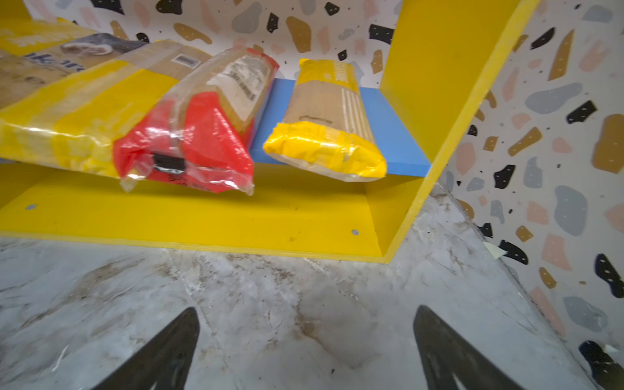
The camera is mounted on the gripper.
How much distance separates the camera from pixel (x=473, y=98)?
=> 15.7 centimeters.
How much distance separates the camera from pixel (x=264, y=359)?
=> 20.0 centimeters.
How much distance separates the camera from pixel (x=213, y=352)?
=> 20.1 centimeters.
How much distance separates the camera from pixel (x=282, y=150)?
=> 15.0 centimeters.
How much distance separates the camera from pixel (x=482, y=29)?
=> 14.8 centimeters.
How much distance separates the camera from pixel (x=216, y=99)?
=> 13.0 centimeters.
